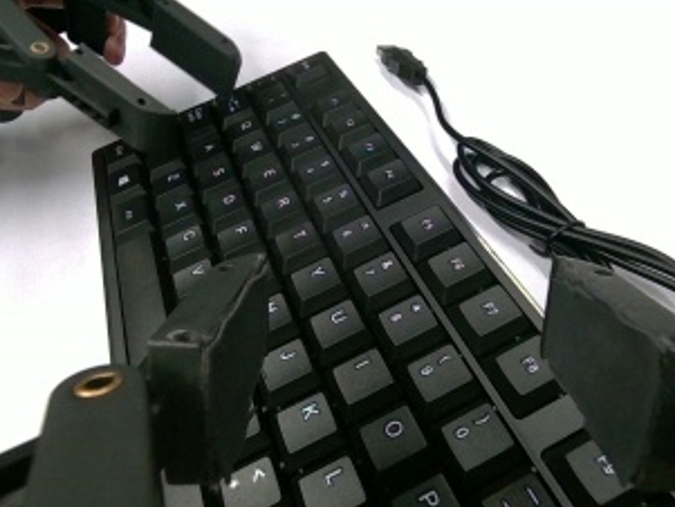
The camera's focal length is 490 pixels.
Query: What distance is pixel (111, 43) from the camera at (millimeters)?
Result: Roughly 237 mm from the viewpoint.
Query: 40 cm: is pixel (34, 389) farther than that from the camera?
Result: No.
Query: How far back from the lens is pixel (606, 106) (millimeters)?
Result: Estimated at 212 mm.
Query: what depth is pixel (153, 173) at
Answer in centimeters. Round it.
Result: Depth: 22 cm.
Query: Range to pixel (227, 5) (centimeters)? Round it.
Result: Depth: 35 cm.
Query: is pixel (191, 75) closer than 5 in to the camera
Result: No.
